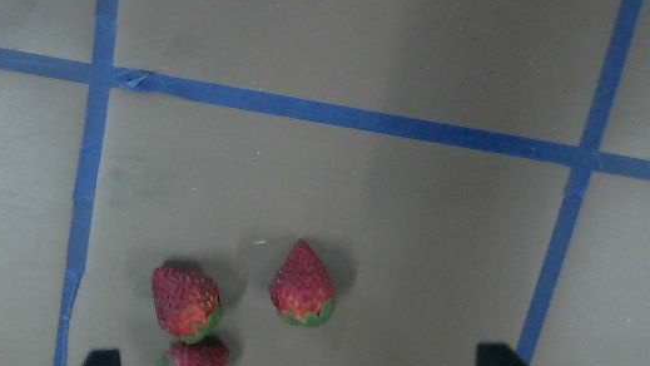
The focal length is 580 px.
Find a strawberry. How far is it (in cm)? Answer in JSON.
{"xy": [301, 288], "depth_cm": 27.0}
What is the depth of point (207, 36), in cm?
26.9
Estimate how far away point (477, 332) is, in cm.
30.4
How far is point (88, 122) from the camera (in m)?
0.279
